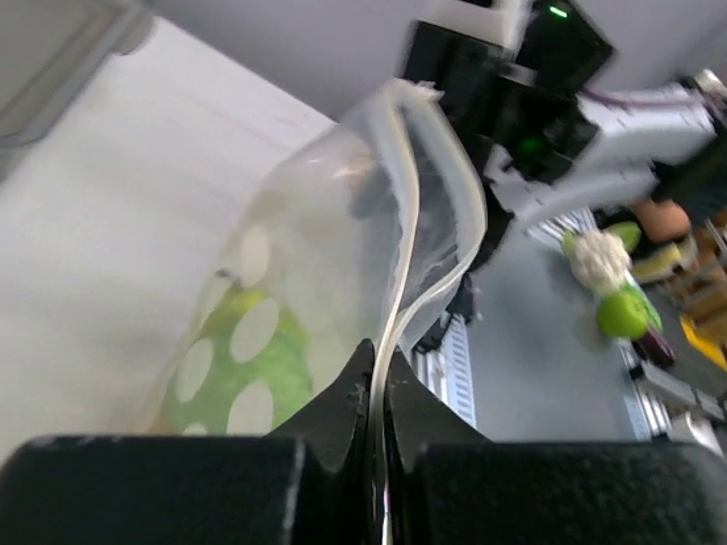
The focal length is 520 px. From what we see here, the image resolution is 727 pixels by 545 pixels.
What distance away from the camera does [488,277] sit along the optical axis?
75.2cm

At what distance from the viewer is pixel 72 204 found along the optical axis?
1.419 ft

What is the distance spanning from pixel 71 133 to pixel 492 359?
0.516 meters

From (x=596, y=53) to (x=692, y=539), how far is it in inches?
15.20

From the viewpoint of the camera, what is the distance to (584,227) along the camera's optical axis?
1085 mm

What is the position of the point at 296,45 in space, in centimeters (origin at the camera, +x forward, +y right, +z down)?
(74.5, -9.6, -32.7)

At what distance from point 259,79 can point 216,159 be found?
0.199 meters

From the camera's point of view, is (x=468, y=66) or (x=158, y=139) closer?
(x=468, y=66)

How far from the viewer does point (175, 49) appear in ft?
2.077

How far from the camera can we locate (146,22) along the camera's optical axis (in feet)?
1.597

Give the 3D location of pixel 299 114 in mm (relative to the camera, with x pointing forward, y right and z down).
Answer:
(712, -88, -217)

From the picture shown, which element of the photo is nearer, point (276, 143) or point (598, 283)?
point (276, 143)

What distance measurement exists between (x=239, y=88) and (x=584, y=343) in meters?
0.636

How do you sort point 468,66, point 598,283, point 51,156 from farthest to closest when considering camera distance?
point 598,283 → point 51,156 → point 468,66

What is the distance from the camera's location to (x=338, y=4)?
2.317 feet

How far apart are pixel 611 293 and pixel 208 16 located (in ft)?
2.534

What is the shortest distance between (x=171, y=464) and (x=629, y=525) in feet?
0.095

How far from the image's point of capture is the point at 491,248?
54.4 cm

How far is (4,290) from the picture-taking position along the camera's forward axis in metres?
0.362

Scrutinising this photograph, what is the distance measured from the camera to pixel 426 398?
99 mm

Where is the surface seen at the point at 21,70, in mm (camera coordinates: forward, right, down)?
(479, -311, -184)

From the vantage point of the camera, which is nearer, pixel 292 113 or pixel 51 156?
pixel 51 156

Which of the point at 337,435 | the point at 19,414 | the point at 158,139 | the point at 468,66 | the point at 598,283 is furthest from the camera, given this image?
the point at 598,283
